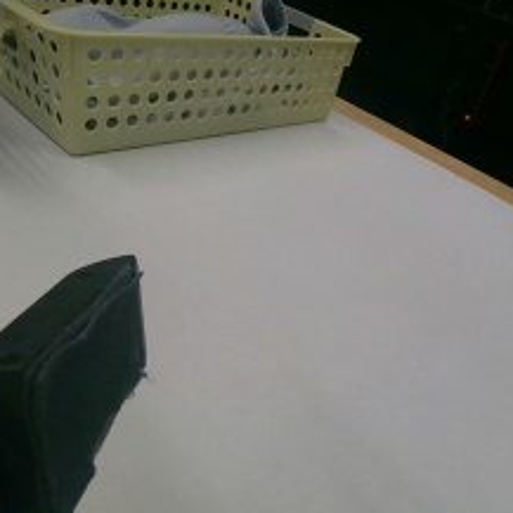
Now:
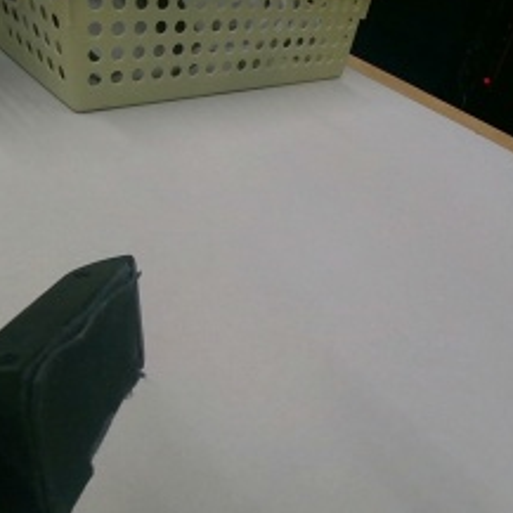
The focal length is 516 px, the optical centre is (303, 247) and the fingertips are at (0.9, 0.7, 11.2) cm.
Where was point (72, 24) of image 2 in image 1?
[71, 75]
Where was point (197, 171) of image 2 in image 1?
[189, 213]
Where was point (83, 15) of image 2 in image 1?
[83, 66]
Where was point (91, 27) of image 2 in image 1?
[89, 77]
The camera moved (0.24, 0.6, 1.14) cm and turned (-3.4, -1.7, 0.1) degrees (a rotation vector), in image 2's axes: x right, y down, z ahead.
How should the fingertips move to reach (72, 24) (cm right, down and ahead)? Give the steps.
In image 1: (71, 75)
Lens distortion: small
Corrected for the turn = (71, 75) rotated by (3.4, 1.7, -0.1) degrees = (84, 43)
Parallax in y = 43 - 24 = 19 px
Pixels from centre = 43 - 247 = -204 px
Depth = (focal length · move down - pixels from centre · move ahead) / parallax = (516 · 0.6 - (-204) · 1.14) / 19 = (309.6 - (-232.56)) / 19 = 542.16 / 19 = 28.5 cm
Right of the camera ≈ -13.0 cm
Down from the camera ≈ -12.5 cm
Offset = (right, down, depth) - fingertips = (-13.0, -12.5, 28.5) - (0.9, 0.7, 11.2) = (-13.9, -13.2, 17.3) cm
Between the fingers? no
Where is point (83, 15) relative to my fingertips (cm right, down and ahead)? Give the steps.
In image 1: (83, 66)
Lens distortion: small
Corrected for the turn = (83, 66) rotated by (3.4, 1.7, -0.1) degrees = (96, 34)
Parallax in y = 34 - 15 = 19 px
Pixels from centre = 34 - 247 = -213 px
Depth = (focal length · move down - pixels from centre · move ahead) / parallax = (516 · 0.6 - (-213) · 1.14) / 19 = (309.6 - (-242.82)) / 19 = 552.42 / 19 = 29.1 cm
Right of the camera ≈ -12.5 cm
Down from the camera ≈ -13.3 cm
Offset = (right, down, depth) - fingertips = (-12.5, -13.3, 29.1) - (0.9, 0.7, 11.2) = (-13.4, -14.0, 17.9) cm
Between the fingers? no
